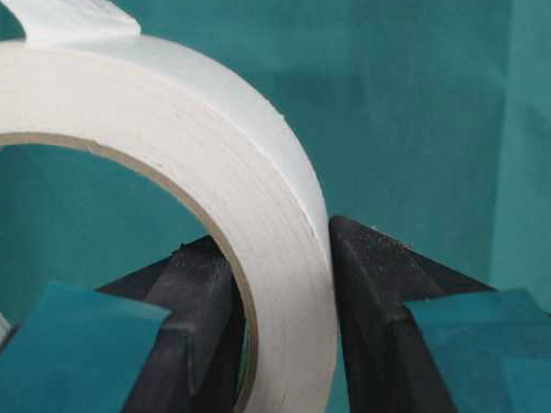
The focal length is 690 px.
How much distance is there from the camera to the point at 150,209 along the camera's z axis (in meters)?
0.32

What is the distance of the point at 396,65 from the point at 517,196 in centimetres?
8.5

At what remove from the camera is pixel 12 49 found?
0.367ft

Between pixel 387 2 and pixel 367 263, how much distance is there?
9.27 inches

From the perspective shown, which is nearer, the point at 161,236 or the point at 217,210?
the point at 217,210

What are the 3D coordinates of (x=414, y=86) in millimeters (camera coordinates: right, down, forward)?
(66, -57, 328)

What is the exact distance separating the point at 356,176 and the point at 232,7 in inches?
3.84

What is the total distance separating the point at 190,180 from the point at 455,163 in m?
0.23

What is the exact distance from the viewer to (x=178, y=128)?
116 millimetres

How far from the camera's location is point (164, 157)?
4.64 inches

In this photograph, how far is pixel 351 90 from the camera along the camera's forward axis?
0.33 metres

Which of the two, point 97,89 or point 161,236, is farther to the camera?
point 161,236

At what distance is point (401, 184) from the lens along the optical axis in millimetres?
329

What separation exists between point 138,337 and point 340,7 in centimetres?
26.6

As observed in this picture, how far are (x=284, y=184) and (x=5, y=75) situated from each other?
0.163ft

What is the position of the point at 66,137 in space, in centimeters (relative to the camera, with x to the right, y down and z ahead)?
(-3.5, -1.2, 11.7)

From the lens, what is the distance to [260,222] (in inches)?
4.80

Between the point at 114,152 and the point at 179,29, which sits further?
the point at 179,29

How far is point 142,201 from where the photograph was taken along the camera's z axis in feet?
1.06

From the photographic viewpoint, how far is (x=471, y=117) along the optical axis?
328 millimetres

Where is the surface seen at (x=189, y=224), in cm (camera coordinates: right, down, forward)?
(-4.1, 0.9, 32.6)
